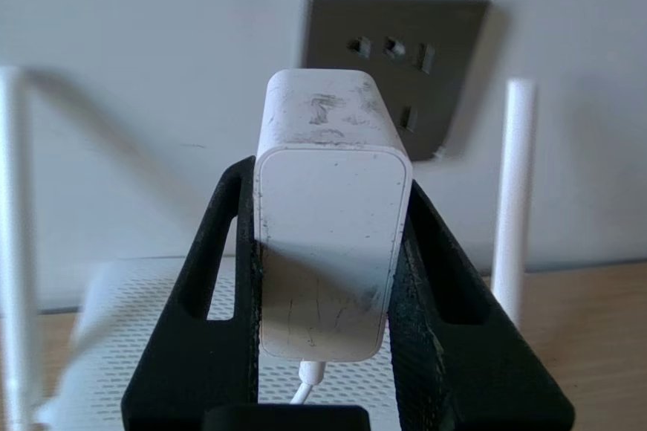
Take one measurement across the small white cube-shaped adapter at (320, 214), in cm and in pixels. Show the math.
True span ≈ 3.1 cm
Edge pixels: (254, 210), (404, 220)
Span in pixels = √((404 − 254)² + (220 − 210)²) = 150 px
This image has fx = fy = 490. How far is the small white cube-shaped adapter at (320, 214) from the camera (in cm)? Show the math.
Distance from the camera = focal length × true span / span in pixels = 490 × 3.1 / 150 = 10.1 cm
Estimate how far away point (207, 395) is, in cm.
7.1
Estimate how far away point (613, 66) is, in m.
0.261
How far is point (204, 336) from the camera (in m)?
0.081
